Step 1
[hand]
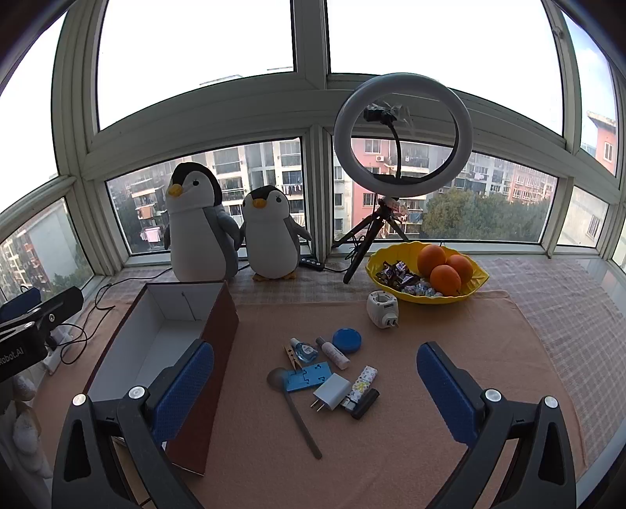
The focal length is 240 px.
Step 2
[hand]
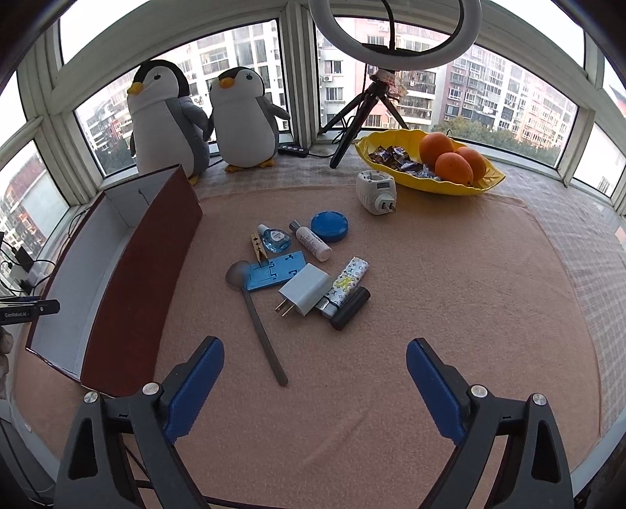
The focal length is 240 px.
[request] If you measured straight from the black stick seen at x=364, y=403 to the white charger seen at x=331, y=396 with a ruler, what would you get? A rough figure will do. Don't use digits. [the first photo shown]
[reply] Forty-nine millimetres
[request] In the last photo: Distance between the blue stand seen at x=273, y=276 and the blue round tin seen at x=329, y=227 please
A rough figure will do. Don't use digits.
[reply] Ninety-nine millimetres
